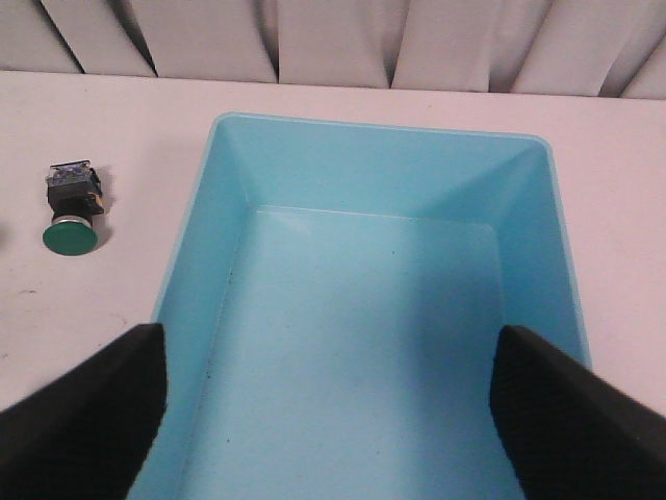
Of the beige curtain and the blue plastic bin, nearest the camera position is the blue plastic bin.
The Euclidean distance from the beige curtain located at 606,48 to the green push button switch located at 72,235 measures 19 in.
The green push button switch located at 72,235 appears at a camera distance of 16 in.
